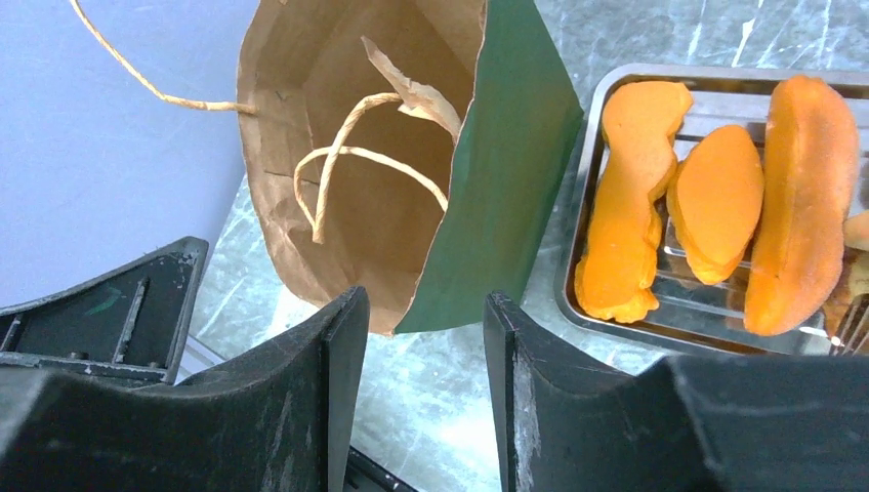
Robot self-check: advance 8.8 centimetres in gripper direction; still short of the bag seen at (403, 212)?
Yes
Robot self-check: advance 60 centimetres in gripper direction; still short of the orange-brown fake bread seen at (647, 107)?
No
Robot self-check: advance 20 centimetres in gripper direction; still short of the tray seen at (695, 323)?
No
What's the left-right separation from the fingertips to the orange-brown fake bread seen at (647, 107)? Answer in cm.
About 18.8 centimetres right, I think.
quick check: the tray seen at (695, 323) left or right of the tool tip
The tray seen at (695, 323)? right.
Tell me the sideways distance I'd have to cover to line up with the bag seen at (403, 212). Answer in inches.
About 1.1 inches left, I think.
